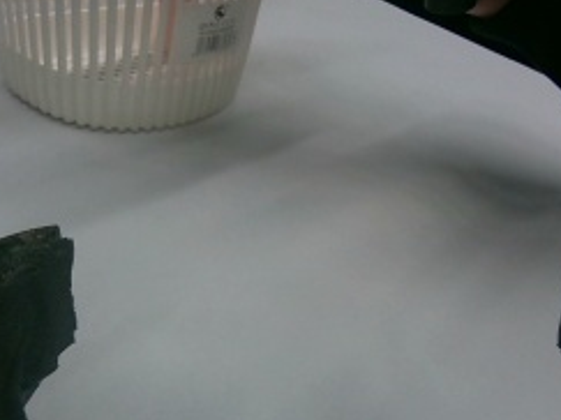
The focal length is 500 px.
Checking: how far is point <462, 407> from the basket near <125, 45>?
22 centimeters
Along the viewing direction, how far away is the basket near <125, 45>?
24 centimeters
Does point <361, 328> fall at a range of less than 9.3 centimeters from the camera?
nope
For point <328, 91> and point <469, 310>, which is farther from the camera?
point <328, 91>
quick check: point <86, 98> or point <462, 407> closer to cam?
point <462, 407>
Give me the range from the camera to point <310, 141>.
32 centimeters
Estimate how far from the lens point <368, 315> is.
22 centimeters
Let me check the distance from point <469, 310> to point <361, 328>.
6 centimeters
